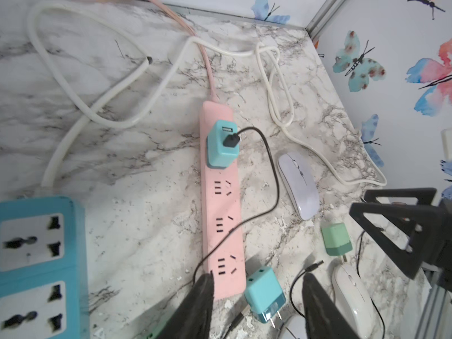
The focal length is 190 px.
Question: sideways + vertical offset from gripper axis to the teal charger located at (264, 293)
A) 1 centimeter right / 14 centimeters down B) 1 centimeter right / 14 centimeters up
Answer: A

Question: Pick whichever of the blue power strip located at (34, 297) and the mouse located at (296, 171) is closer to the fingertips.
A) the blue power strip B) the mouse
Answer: A

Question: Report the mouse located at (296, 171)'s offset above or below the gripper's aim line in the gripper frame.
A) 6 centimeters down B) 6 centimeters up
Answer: A

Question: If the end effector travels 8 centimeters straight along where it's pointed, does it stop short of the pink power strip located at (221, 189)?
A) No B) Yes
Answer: B

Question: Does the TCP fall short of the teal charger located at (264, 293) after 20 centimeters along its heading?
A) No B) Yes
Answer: A

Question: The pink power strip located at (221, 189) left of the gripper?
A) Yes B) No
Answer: A

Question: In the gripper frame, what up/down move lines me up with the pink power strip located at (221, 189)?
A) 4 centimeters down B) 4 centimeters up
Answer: A

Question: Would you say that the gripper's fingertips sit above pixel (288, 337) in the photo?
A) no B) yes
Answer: B

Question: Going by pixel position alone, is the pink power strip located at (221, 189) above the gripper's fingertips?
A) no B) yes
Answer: B

